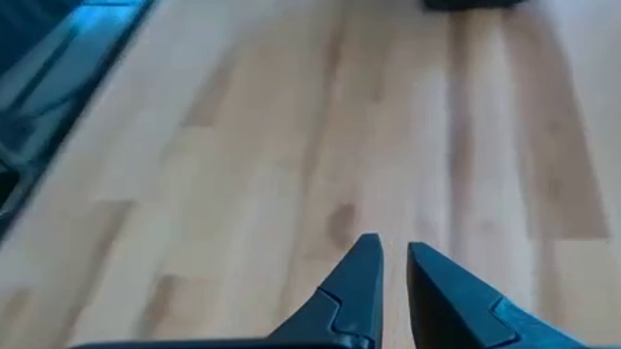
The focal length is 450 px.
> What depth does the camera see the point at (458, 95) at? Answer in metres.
I'd say 0.32 metres.
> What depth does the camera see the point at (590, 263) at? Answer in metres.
I'd say 0.22 metres.
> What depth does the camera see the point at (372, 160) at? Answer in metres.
I'd say 0.30 metres.
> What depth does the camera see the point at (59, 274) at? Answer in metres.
I'd say 0.31 metres.
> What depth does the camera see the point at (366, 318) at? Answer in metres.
I'd say 0.07 metres.
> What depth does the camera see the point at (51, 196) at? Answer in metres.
I'd say 0.36 metres.
